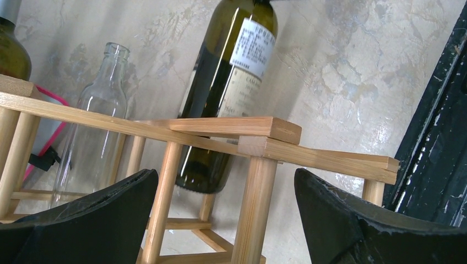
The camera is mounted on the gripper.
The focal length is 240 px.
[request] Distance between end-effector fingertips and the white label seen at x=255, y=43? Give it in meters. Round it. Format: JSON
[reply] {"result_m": 0.14}
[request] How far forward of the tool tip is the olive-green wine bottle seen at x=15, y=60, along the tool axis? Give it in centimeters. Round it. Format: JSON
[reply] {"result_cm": 13}
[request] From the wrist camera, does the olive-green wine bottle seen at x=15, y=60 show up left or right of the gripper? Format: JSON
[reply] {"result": "left"}
